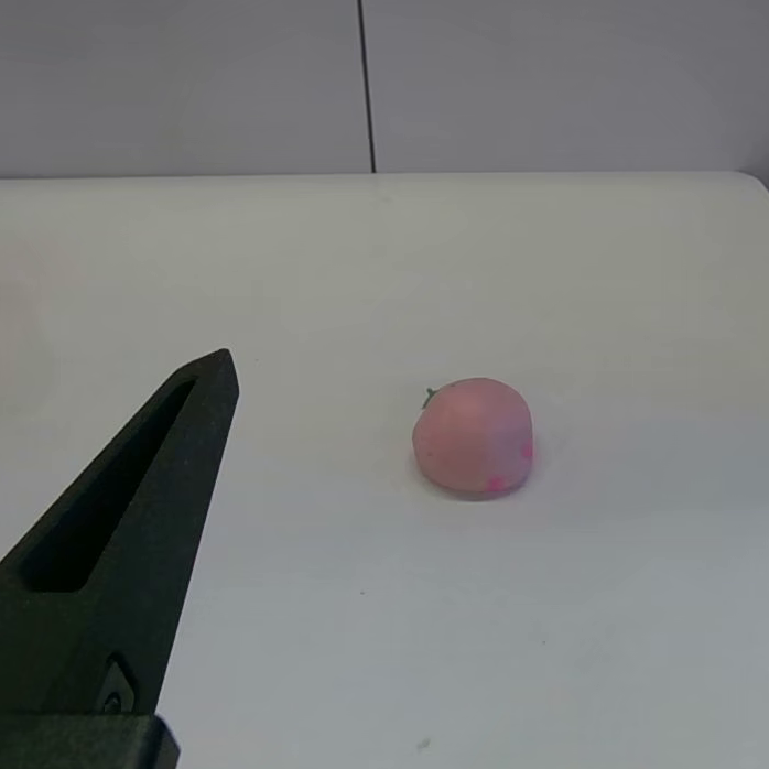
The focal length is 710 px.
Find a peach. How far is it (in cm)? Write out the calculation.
Position in the image: (470, 436)
Endpoints: (412, 435), (532, 435)
Span in the image = 532 - 412 = 120 px
Physical span: about 5.9 cm
Depth = focal length * physical span / span in the image = 710 * 5.9 / 120 = 34.9 cm
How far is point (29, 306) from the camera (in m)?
0.528
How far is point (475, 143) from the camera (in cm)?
66.9
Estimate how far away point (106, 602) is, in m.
0.074
